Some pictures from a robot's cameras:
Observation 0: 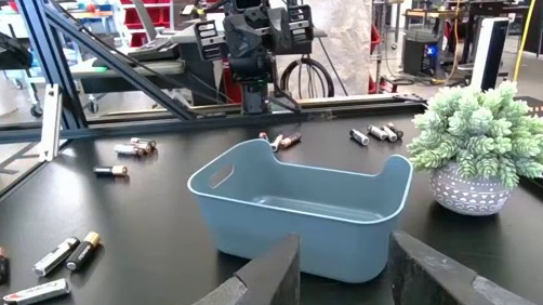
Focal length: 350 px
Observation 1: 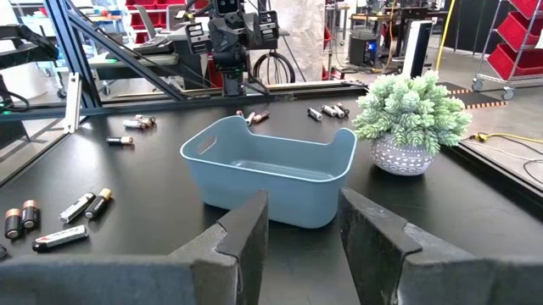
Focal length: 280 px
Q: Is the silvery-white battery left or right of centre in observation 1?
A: left
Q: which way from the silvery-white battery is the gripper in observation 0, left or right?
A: right
